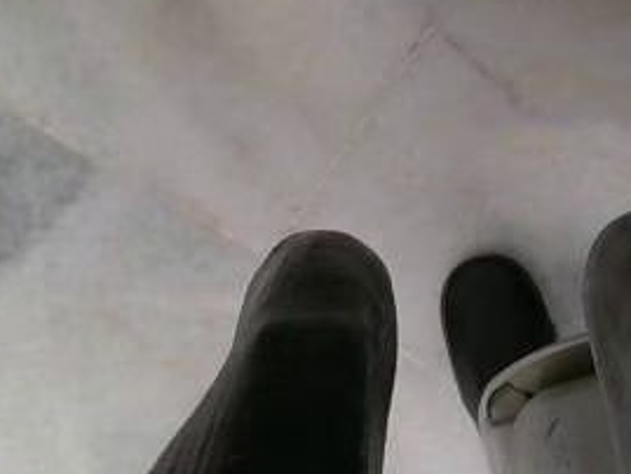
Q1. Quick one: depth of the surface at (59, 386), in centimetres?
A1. 68.2 cm.

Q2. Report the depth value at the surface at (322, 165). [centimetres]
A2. 64.2 cm.

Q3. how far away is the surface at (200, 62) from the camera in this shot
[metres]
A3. 0.650 m.

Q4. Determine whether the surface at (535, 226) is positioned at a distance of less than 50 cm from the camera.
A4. No.

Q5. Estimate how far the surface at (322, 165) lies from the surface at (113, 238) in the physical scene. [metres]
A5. 0.151 m.

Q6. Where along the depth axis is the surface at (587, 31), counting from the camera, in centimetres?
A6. 61.2 cm.

